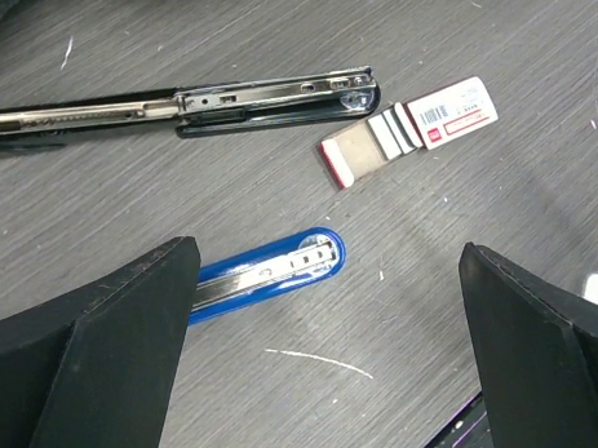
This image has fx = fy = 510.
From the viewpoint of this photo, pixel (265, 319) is 35.7 cm away.
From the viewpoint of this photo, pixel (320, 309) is 36.4 cm away.
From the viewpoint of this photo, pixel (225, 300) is 32.6 cm away.
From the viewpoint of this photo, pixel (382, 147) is 37.8 cm away.
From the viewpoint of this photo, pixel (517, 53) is 41.0 cm away.
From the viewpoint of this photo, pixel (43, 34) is 35.2 cm away.
